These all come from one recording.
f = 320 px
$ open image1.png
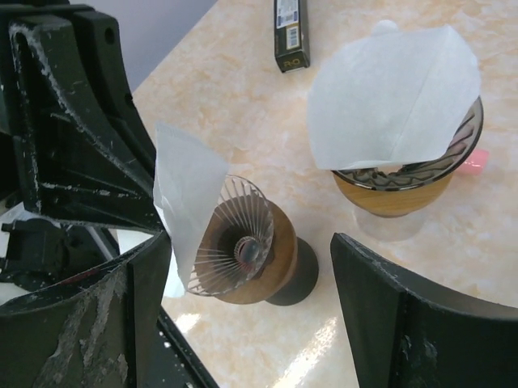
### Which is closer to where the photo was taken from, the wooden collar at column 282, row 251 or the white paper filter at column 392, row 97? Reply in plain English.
the white paper filter

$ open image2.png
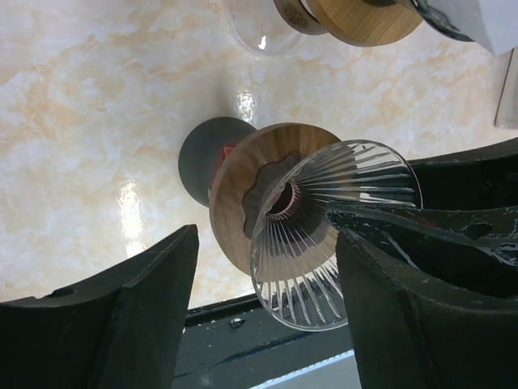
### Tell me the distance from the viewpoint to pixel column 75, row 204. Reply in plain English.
About 0.28 m.

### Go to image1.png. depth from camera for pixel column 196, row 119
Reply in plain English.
Depth: 0.57 m.

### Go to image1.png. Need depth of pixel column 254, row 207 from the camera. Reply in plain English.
Its depth is about 0.27 m.

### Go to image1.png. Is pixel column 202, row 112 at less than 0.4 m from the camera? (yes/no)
No

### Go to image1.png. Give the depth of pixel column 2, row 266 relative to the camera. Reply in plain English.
0.38 m.

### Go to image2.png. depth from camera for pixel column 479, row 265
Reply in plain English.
About 0.13 m from the camera.

